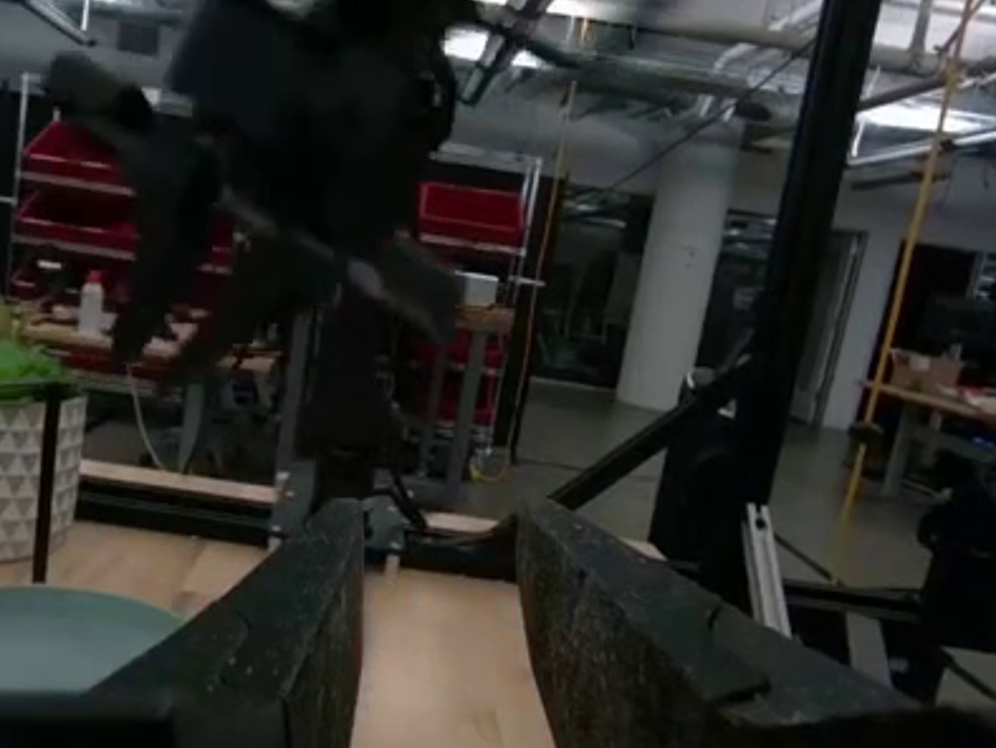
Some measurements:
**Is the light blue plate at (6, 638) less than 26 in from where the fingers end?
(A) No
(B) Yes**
B

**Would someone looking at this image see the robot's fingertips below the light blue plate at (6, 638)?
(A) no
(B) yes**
A

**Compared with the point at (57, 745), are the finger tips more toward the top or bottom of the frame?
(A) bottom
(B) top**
B

